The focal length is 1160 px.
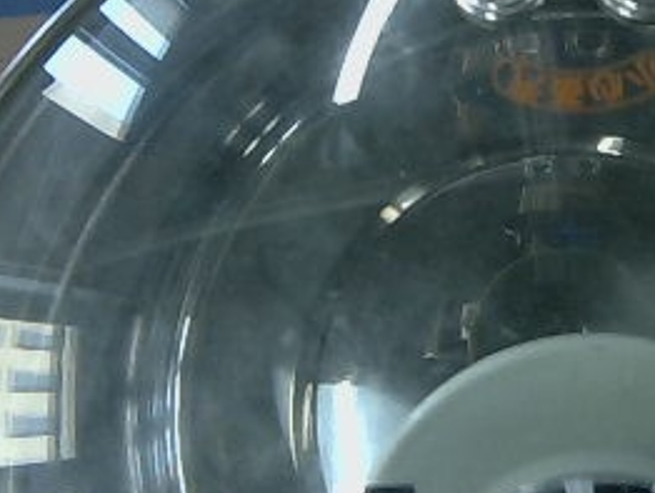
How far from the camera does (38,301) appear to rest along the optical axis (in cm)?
21.7

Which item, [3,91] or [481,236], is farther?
[481,236]

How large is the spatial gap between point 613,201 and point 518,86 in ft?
0.10

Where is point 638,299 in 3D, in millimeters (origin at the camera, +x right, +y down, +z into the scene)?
(60, 11, 220)

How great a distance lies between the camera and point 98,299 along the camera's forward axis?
0.22m

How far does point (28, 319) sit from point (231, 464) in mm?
50

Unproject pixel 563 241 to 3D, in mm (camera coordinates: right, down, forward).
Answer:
(46, -1, 223)

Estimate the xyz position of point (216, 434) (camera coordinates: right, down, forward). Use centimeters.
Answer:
(-2.1, 3.6, 23.8)

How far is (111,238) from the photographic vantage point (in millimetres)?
221

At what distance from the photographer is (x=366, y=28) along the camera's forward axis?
21.3 cm

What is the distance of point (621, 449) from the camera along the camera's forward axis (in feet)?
0.48

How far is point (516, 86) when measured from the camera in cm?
21.7

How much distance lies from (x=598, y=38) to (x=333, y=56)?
50 millimetres

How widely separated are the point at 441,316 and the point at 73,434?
0.232 ft

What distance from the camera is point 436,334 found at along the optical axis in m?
0.23

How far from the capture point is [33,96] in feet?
0.66

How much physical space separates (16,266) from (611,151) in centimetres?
11.0

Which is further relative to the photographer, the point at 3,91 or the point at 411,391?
the point at 411,391

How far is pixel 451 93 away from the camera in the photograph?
22.0cm
